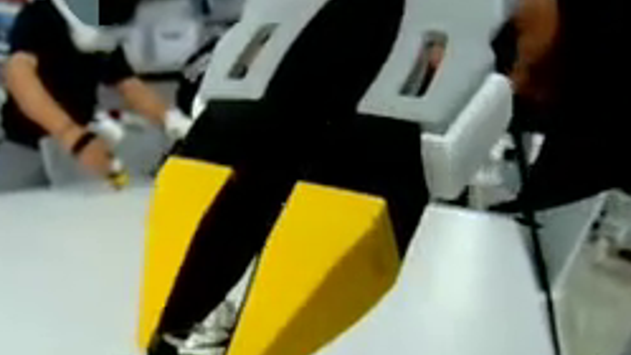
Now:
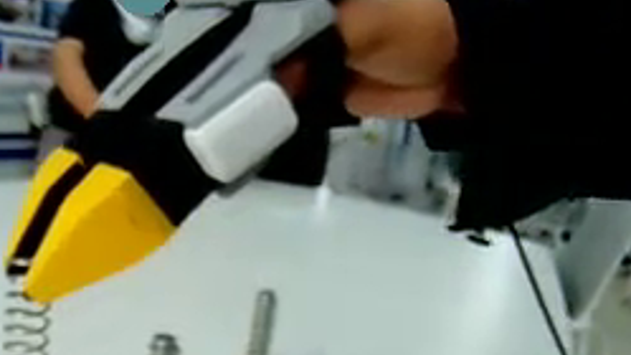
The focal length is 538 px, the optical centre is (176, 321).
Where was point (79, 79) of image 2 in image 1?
[35, 92]
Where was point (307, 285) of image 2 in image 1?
hidden
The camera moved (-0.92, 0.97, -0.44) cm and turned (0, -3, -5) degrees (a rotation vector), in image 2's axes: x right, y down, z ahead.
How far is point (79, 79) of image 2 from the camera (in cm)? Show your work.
Match in image 1: (35, 92)
Lens distortion: too large to triangulate
Depth ≈ 132.7 cm
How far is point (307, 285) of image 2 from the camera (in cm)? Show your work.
Match in image 1: hidden, so can't triangulate
Depth ≈ 60.4 cm
